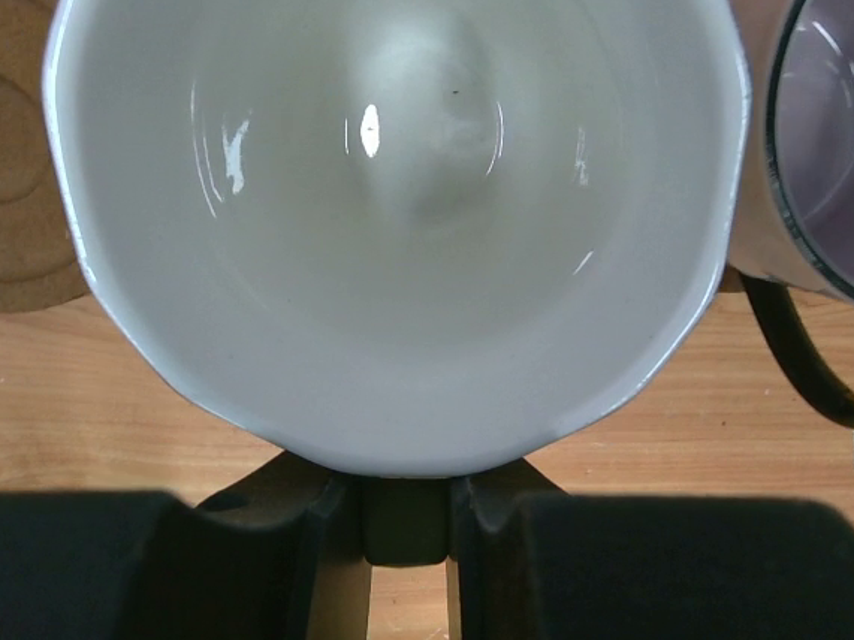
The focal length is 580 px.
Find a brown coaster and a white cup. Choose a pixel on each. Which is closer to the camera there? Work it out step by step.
Brown coaster: pixel (18, 248), depth: about 18.5 cm
White cup: pixel (401, 211), depth: about 12.1 cm
Compare the depths: 12.1 < 18.5
Closer to the camera: white cup
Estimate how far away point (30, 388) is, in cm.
20.7
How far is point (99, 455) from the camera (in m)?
0.21
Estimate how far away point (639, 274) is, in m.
0.09
